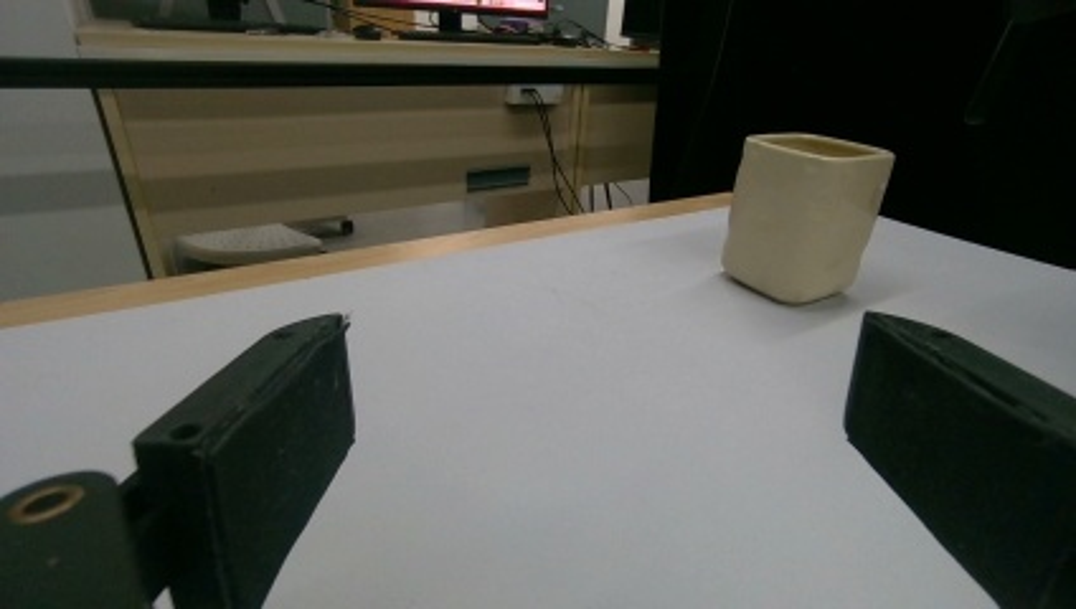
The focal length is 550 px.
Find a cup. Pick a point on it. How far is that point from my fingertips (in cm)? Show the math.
Where the fingertips would meet: pixel (585, 341), depth ≈ 11.4 cm
Cup: pixel (813, 178), depth ≈ 35.6 cm
Forward = object depth - fingertip depth = 35.6 - 11.4 = 24.2 cm
Right of the fingertips ≈ 16.9 cm
Down from the fingertips ≈ -8.9 cm
Distance = √(forward² + right² + down²) = √(24.2² + 16.9² + (-8.9)²) = 30.8 cm
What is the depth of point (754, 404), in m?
0.292
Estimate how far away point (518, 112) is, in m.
1.561
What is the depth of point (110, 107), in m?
1.098
